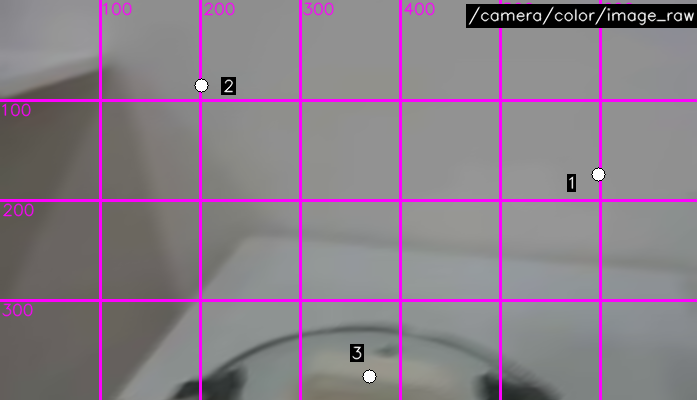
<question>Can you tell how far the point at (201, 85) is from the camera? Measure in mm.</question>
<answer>693</answer>
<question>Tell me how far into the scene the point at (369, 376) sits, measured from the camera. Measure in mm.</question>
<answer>374</answer>
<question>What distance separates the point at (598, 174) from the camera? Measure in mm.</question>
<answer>636</answer>
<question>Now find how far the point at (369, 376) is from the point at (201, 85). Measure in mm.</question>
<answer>437</answer>
